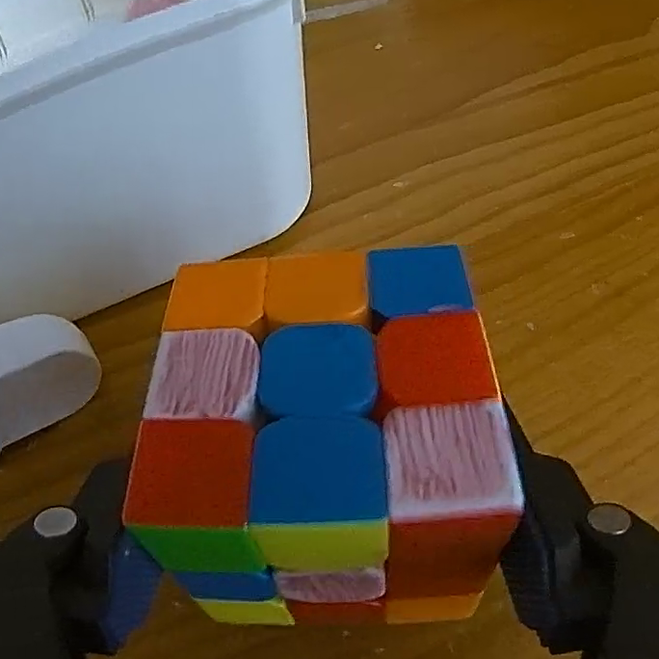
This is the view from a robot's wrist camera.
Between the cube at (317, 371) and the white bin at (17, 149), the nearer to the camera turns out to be the cube.
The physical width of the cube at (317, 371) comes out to 0.02 m.
